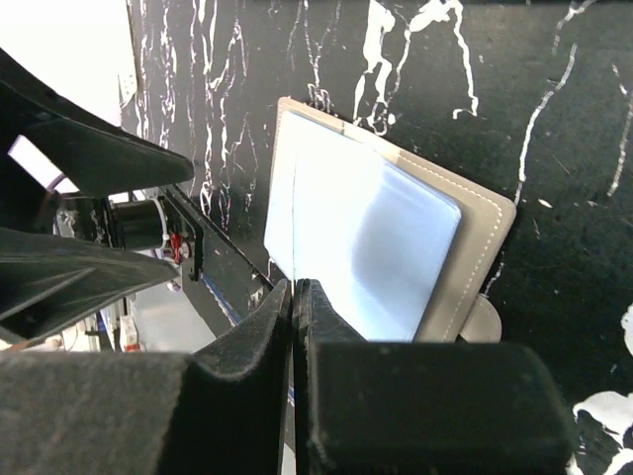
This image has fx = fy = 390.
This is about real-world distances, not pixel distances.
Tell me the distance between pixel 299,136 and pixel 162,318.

495mm

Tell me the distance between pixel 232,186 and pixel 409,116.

196mm

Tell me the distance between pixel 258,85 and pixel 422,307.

195mm

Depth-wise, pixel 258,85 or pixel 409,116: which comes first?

Pixel 409,116

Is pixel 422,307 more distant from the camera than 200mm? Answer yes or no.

No

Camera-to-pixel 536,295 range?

141mm

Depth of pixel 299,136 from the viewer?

227mm

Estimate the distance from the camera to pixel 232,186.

333mm

